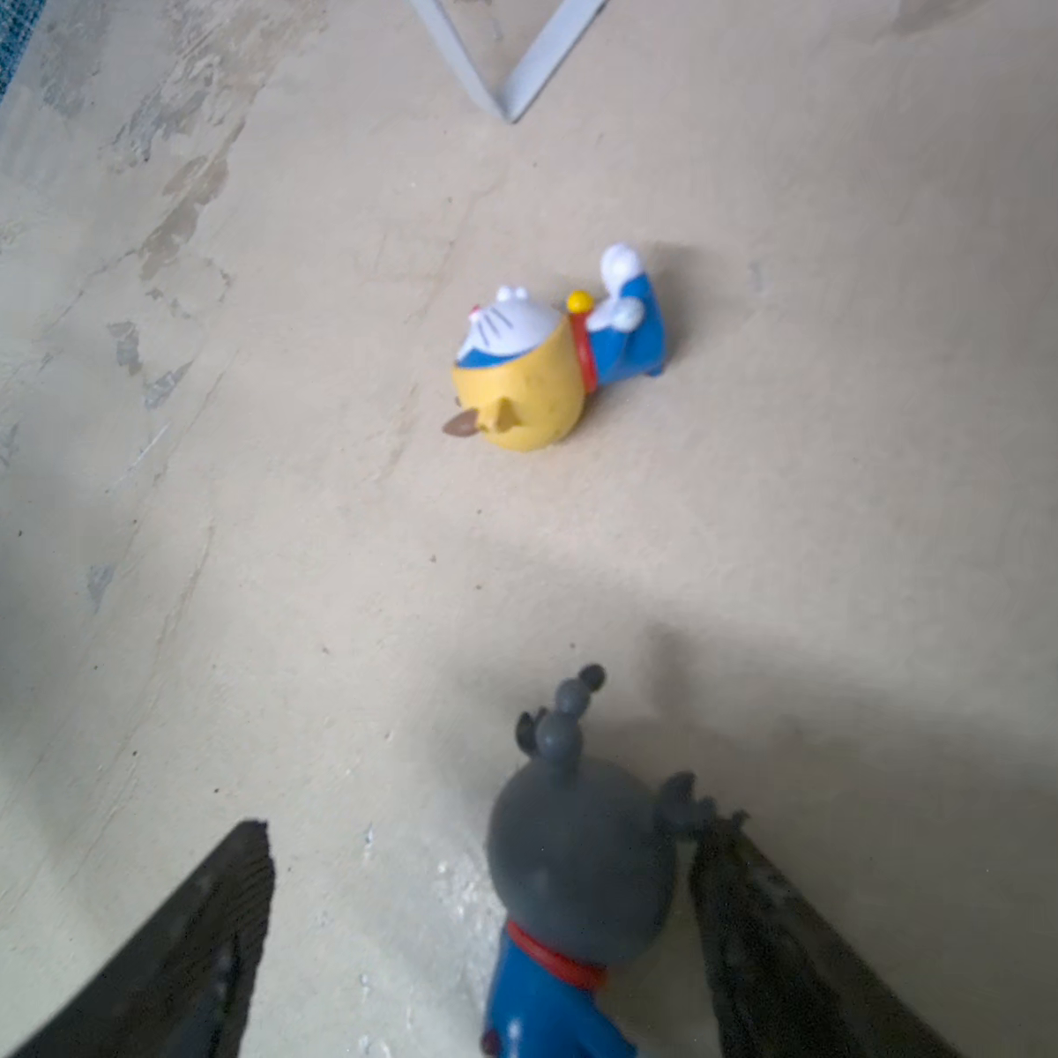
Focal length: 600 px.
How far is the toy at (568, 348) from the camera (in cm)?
11.3
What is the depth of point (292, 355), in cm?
18.9
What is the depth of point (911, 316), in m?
0.10
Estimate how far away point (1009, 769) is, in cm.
8.5
